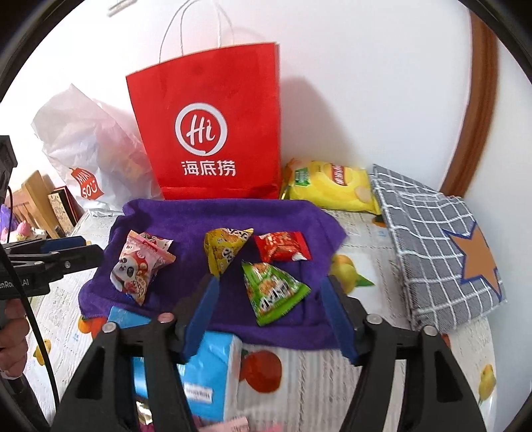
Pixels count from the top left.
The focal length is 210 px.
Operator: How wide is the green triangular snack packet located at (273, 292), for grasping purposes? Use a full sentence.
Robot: The span of the green triangular snack packet located at (273, 292) from edge to edge is 6.0 centimetres.
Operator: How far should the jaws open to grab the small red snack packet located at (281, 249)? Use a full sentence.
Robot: Measured across, the small red snack packet located at (281, 249) comes to 4.1 centimetres.
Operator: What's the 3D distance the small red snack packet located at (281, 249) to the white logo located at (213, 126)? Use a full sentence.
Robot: The direct distance between the small red snack packet located at (281, 249) and the white logo works out to 19.2 centimetres.
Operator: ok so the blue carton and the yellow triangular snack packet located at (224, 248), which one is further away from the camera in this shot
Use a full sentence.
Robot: Of the blue carton and the yellow triangular snack packet located at (224, 248), the one farther from the camera is the yellow triangular snack packet.
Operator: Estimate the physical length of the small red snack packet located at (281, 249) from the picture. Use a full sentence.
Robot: At full length, the small red snack packet located at (281, 249) measures close to 6.8 centimetres.
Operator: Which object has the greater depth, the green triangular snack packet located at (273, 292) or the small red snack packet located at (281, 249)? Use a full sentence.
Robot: Given the green triangular snack packet located at (273, 292) and the small red snack packet located at (281, 249), the farther one from the lens is the small red snack packet.
